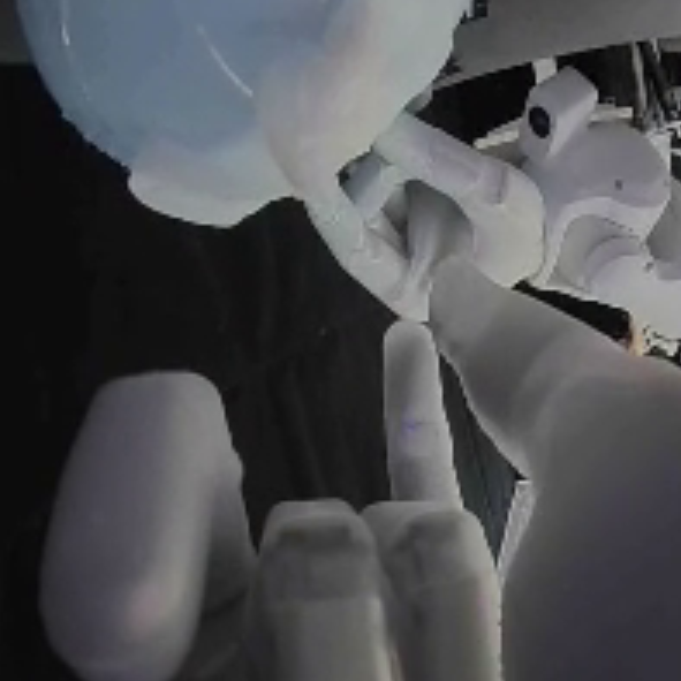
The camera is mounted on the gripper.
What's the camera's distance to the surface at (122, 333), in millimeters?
714 mm

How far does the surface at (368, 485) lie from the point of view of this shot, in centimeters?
141.8 cm

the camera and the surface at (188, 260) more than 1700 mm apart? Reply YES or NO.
NO

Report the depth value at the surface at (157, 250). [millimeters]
791 mm

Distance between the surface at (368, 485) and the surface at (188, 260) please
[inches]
32.1 in

